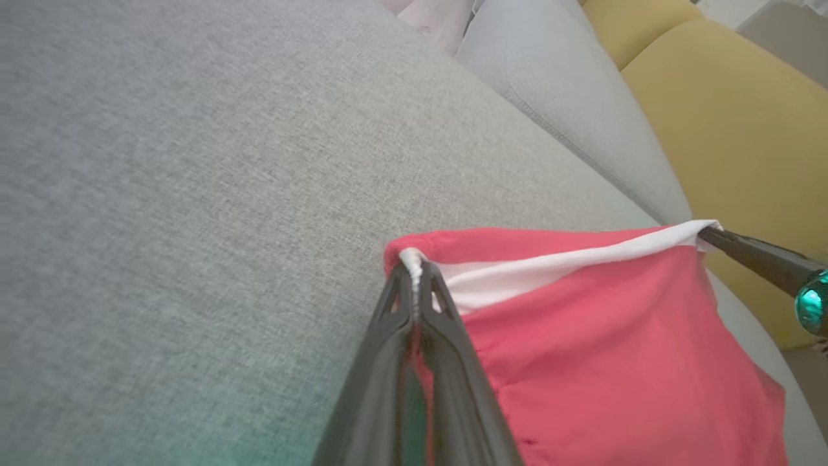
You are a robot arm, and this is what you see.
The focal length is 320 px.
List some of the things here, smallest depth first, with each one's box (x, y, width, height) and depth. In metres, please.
- gray sofa: [0, 0, 826, 465], 0.108 m
- light gray cushion: [456, 0, 235, 223], 0.585 m

